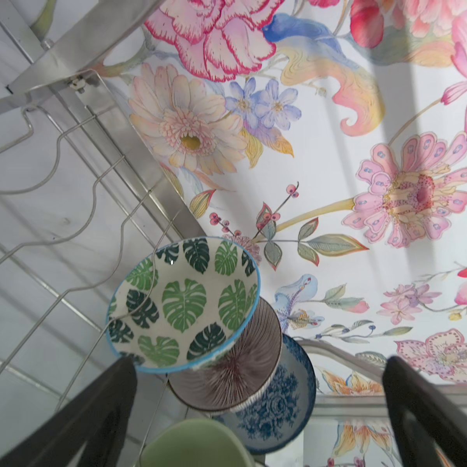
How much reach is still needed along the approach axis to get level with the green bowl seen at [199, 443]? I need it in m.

0.038

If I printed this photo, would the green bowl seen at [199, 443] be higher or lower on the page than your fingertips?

Lower

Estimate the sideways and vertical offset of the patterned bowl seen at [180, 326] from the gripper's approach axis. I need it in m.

0.068 left and 0.098 down

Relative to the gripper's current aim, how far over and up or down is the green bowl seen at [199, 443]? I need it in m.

0.040 left and 0.128 down

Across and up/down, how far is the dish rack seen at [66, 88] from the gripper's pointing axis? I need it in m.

0.146 left and 0.083 up

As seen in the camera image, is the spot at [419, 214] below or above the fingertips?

Above

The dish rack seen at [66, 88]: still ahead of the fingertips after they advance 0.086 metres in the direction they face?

Yes

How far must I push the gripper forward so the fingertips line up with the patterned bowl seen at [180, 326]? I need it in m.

0.110

